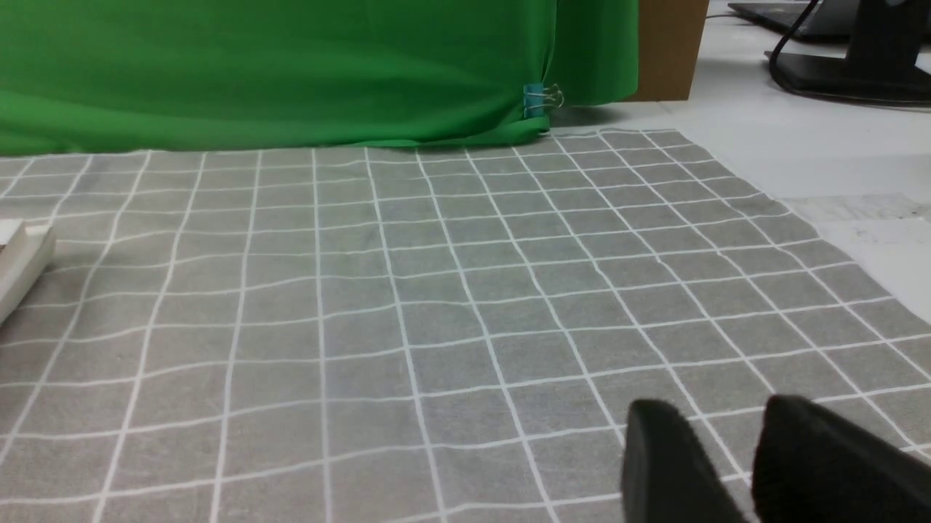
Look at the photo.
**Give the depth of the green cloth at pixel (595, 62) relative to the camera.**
That's 62.2cm.

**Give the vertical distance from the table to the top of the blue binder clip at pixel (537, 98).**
It reaches 4.6cm.

